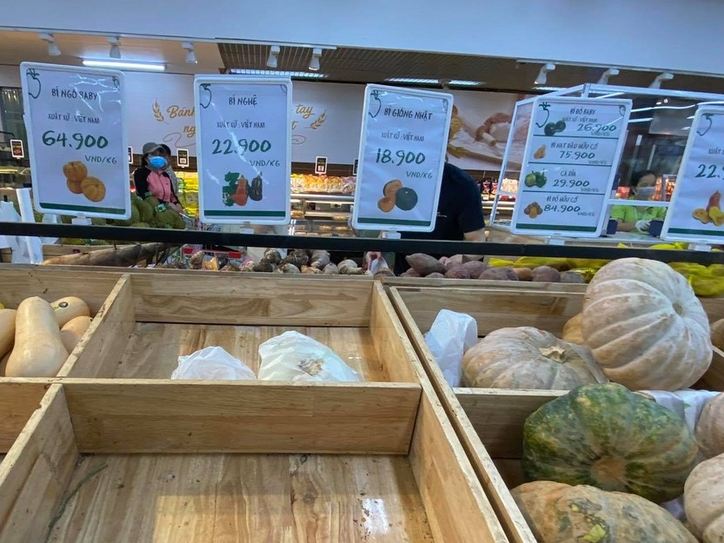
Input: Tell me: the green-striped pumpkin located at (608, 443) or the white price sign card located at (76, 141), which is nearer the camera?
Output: The green-striped pumpkin
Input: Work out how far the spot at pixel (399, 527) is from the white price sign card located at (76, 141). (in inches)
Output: 36.0 in
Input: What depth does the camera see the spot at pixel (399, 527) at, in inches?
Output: 33.5 in
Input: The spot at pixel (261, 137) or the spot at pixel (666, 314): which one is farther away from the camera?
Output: The spot at pixel (261, 137)
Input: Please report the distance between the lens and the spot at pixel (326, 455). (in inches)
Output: 38.6 in
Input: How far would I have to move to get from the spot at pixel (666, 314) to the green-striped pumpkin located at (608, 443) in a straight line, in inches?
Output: 12.2 in
